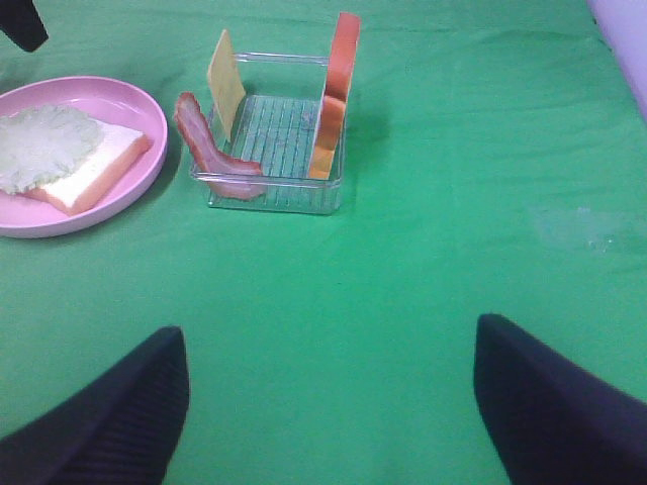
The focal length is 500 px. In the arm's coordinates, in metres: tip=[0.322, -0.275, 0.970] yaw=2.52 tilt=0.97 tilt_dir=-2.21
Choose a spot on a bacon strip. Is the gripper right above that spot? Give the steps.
Bacon strip: pixel (201, 141)
Where the gripper would land: below the image
Error right in the image ≈ -0.096 m
Error up in the image ≈ 0.271 m
Image right, in the arm's axes = (cos(yaw), sin(yaw)) = (cos(2.52), sin(2.52)) = (-0.813, 0.582)
Image up, in the arm's axes = (-sin(yaw), cos(yaw)) = (-0.582, -0.813)
Move = error right × image right + error up × image up = -0.096 × (-0.813, 0.582) + 0.271 × (-0.582, -0.813) = (-0.080, -0.276) m
New position = tip + move = (0.322, -0.275) + (-0.080, -0.276) = (0.242, -0.551) m
Distance to move = √((-0.080)² + (-0.276)²) = 0.287 m
Lined up (within 0.02 m)? 0.287 ≥ 0.02, so no
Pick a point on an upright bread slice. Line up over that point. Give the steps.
Upright bread slice: pixel (338, 97)
Where the gripper would land: below the image
Error right in the image ≈ 0.022 m
Error up in the image ≈ 0.279 m
Image right, in the arm's axes = (cos(yaw), sin(yaw)) = (cos(2.52), sin(2.52)) = (-0.813, 0.582)
Image up, in the arm's axes = (-sin(yaw), cos(yaw)) = (-0.582, -0.813)
Move = error right × image right + error up × image up = 0.022 × (-0.813, 0.582) + 0.279 × (-0.582, -0.813) = (-0.180, -0.214) m
New position = tip + move = (0.322, -0.275) + (-0.180, -0.214) = (0.142, -0.489) m
Distance to move = √((-0.180)² + (-0.214)²) = 0.280 m
Already lined up (within 0.02 m)? 0.280 ≥ 0.02, so no
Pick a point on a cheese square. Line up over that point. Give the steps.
Cheese square: pixel (226, 76)
Where the gripper would land: below the image
Error right in the image ≈ -0.085 m
Error up in the image ≈ 0.376 m
Image right, in the arm's axes = (cos(yaw), sin(yaw)) = (cos(2.52), sin(2.52)) = (-0.813, 0.582)
Image up, in the arm's axes = (-sin(yaw), cos(yaw)) = (-0.582, -0.813)
Move = error right × image right + error up × image up = -0.085 × (-0.813, 0.582) + 0.376 × (-0.582, -0.813) = (-0.150, -0.355) m
New position = tip + move = (0.322, -0.275) + (-0.150, -0.355) = (0.172, -0.630) m
Distance to move = √((-0.150)² + (-0.355)²) = 0.385 m
Already lined up (within 0.02 m)? 0.385 ≥ 0.02, so no
